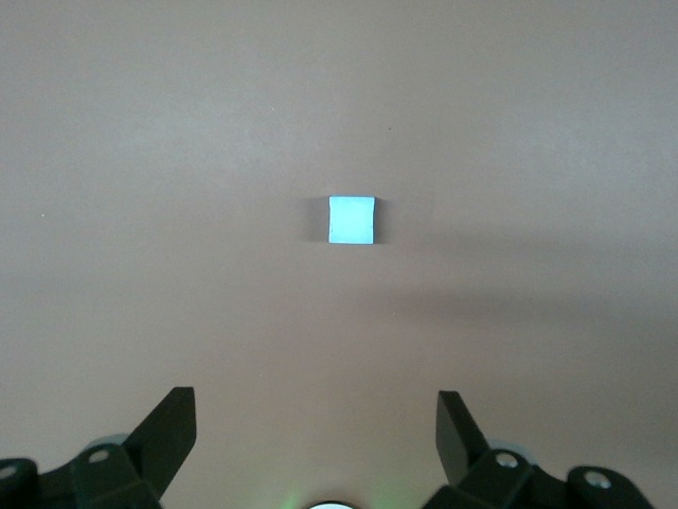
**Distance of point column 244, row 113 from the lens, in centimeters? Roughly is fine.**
58 cm

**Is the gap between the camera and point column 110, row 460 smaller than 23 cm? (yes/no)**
yes

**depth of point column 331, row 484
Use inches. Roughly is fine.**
27 in

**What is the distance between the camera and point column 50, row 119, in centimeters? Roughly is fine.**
59 cm

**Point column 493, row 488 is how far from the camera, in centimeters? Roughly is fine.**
9 cm

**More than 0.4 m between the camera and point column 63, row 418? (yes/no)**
yes

